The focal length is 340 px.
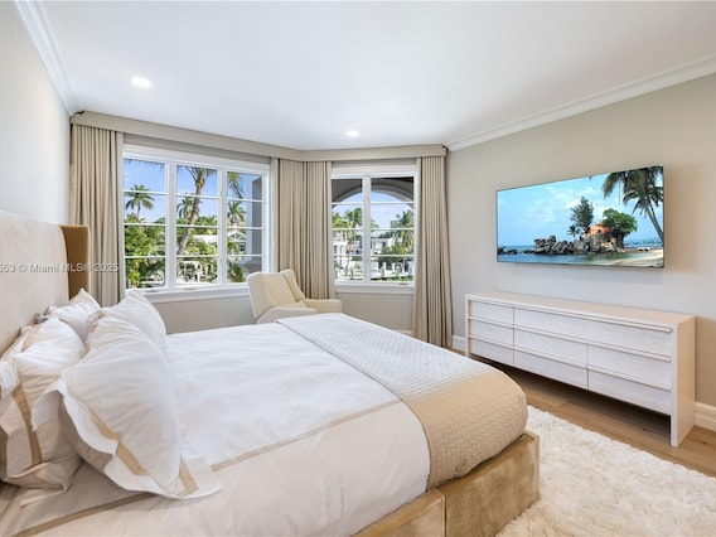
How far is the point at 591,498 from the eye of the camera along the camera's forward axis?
63.9 inches

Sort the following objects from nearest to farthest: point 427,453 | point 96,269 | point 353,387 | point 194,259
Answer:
point 427,453 → point 353,387 → point 96,269 → point 194,259

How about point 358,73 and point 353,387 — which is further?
point 358,73

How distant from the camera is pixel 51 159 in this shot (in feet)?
8.12

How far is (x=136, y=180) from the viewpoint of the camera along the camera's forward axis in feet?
12.1

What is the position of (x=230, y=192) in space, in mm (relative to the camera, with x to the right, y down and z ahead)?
(-1573, -939, 4195)

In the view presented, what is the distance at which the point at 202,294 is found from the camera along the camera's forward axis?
3924 millimetres

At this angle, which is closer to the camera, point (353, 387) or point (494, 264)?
point (353, 387)

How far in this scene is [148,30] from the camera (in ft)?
6.69

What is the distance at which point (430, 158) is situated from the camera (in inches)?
166

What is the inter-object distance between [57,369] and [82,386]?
0.15 m

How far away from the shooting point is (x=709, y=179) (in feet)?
7.59

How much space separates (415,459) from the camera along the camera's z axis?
1.13 meters

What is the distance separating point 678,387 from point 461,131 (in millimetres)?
2886

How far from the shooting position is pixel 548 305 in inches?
110

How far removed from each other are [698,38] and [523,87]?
99 centimetres

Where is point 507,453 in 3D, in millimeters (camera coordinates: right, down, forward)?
(632, 781, 1434)

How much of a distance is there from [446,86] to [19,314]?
2.88 m

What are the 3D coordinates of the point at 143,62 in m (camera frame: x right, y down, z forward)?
(-1.49, -1.43, 2.36)

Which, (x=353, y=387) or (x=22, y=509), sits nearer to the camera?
(x=22, y=509)

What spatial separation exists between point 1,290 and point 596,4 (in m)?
2.86

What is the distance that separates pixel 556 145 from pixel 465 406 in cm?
288

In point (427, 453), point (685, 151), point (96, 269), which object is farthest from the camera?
point (96, 269)
